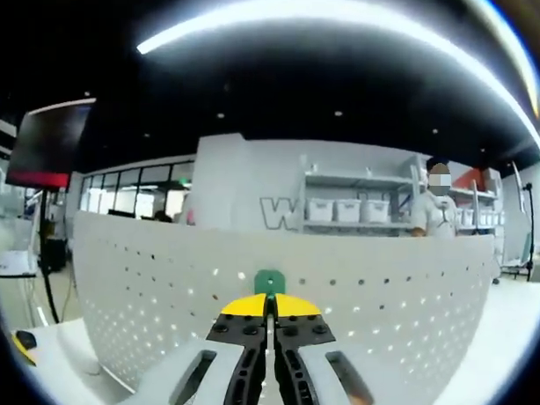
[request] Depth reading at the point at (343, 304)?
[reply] 0.13 m
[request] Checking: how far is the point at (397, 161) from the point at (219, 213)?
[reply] 2.98 m
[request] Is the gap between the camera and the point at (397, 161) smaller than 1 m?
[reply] No
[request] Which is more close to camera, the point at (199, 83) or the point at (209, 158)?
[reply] The point at (199, 83)
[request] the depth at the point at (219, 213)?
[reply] 2.65 m
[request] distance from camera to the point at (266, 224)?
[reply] 2.62 m
